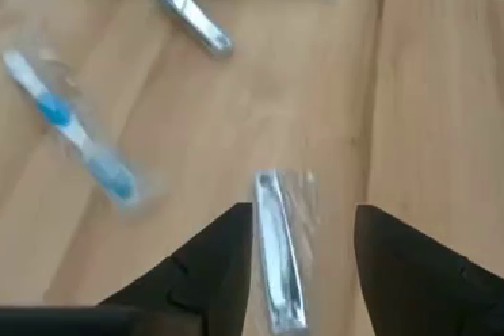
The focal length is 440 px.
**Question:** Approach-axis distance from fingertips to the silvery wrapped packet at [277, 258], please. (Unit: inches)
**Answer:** 2.6 in

